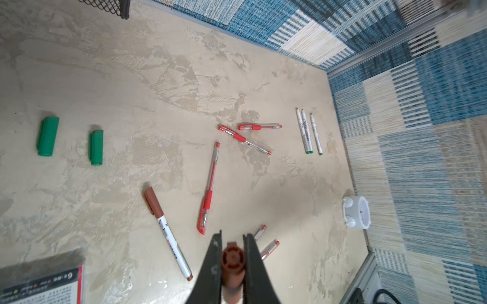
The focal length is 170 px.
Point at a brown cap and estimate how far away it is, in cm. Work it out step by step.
Position in the image: (149, 195)
Endpoints: (146, 189), (159, 217)
Size in pixels = √((159 − 146)² + (217 − 189)²) = 31 px
Real size ≈ 4.1 cm
Depth = focal length × real size ÷ size in pixels = 170 × 4.1 ÷ 31 = 22.5 cm
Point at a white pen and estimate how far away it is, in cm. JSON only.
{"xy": [313, 124], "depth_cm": 57.1}
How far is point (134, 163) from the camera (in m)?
0.242
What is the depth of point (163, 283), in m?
0.235
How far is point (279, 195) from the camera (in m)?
0.409
